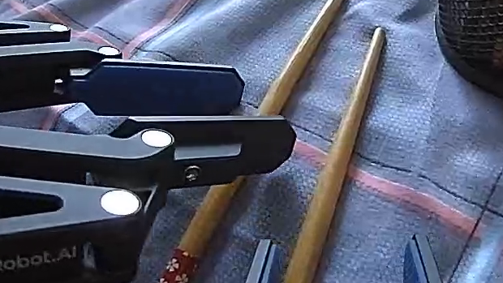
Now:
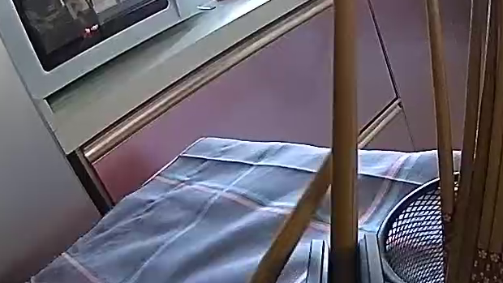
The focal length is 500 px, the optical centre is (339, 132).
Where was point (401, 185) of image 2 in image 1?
out of view
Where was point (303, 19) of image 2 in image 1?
out of view
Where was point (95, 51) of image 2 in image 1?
out of view
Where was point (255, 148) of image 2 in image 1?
out of view
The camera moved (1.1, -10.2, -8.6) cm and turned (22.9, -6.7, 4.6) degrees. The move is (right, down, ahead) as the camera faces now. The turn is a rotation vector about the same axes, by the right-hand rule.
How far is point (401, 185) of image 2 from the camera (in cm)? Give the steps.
In image 1: out of view, so can't triangulate
Depth by eye: about 41.1 cm
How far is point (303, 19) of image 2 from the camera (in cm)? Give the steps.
In image 1: out of view, so can't triangulate
Depth by eye: about 97.6 cm
